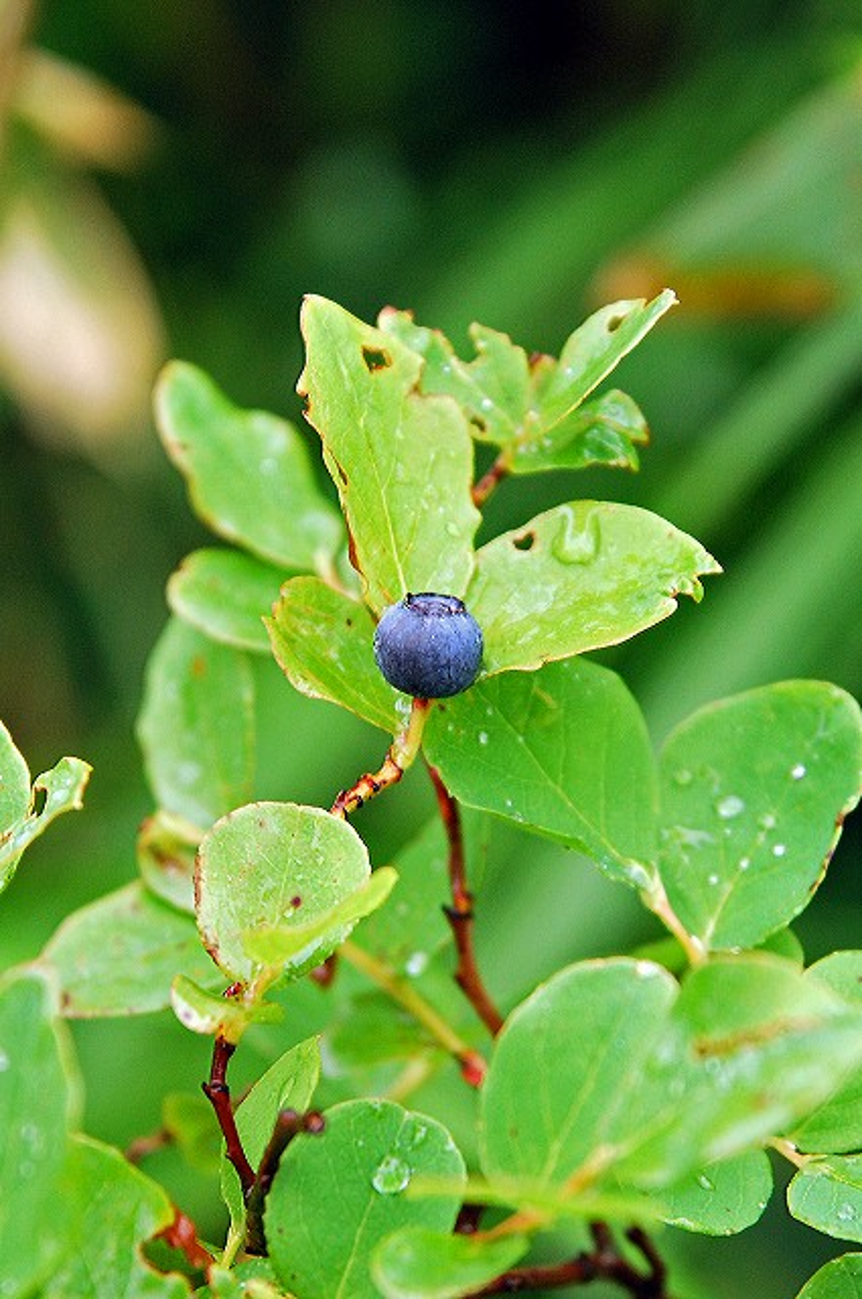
How far is the ripe blueberry near (428, 646) located from the spot at pixel (504, 402)?
1.5 inches.
How much distance separates the camera from the ripe blueberry near (428, 646)?
6.1 inches.
Find the distance between the green leaf near (388, 455) and the camera.
6.4 inches.
What distance is there between the spot at pixel (414, 447) and the green leaf near (388, 455)?
0.1 inches.
Estimate the distance between the camera and the spot at pixel (800, 735).
6.9 inches.
